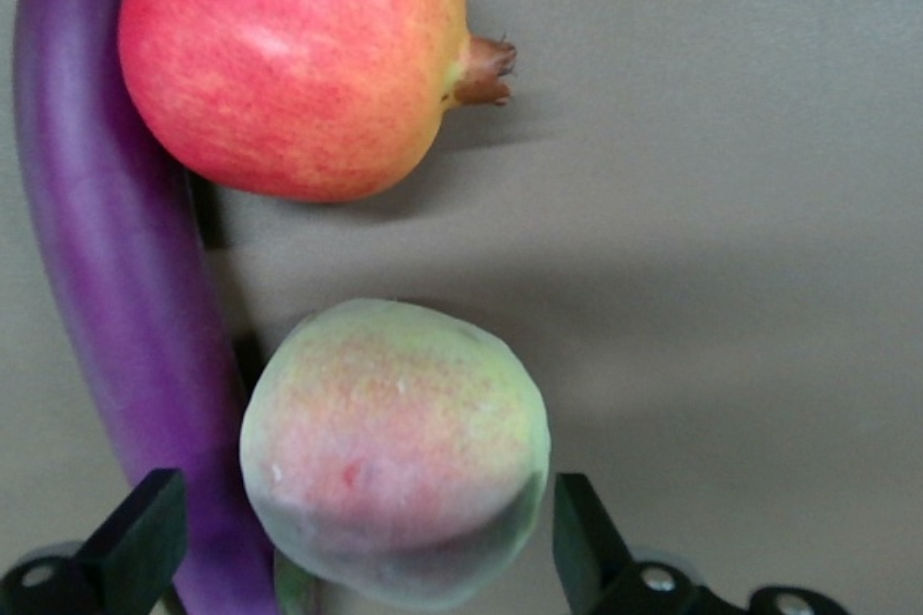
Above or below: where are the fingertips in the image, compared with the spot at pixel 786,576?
Above.
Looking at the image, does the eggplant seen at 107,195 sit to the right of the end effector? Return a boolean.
False
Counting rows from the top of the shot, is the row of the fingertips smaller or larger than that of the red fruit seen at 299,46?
Larger.
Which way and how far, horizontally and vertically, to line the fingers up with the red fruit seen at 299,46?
11 mm left, 104 mm up.
